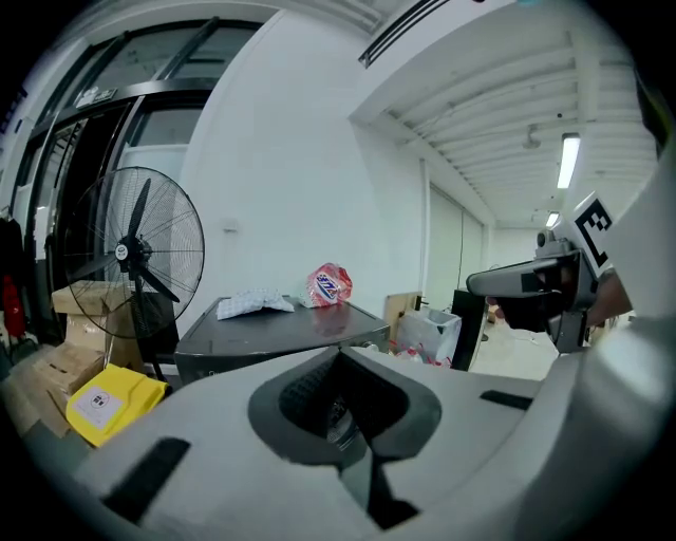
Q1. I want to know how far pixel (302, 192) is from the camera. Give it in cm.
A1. Maybe 106.6 cm.

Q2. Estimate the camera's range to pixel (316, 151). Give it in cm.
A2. 107.1 cm, roughly.

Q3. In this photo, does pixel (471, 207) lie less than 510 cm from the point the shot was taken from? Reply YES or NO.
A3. YES

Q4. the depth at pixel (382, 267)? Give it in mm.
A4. About 1502 mm from the camera.

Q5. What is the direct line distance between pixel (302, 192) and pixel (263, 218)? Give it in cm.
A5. That's roughly 33.4 cm.

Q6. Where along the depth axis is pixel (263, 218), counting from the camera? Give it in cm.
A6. The depth is 96.2 cm.

